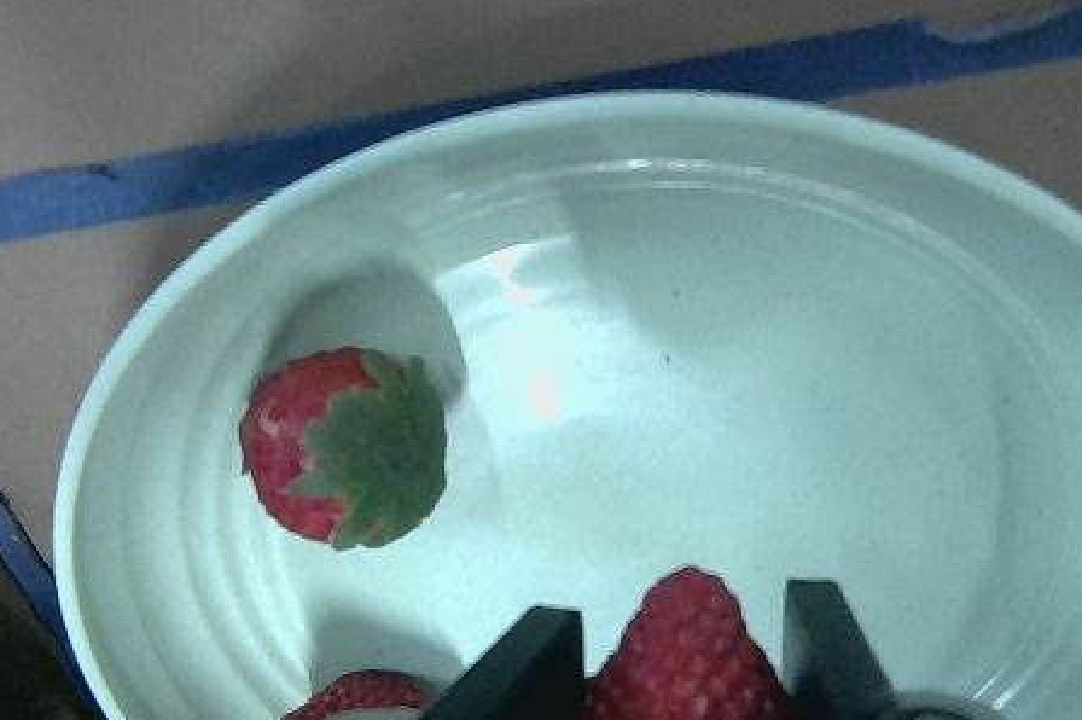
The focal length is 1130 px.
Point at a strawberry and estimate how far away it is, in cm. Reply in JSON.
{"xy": [341, 431], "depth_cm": 16.3}
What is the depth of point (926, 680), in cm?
22.0
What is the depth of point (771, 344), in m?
0.180
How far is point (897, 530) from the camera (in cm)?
20.0
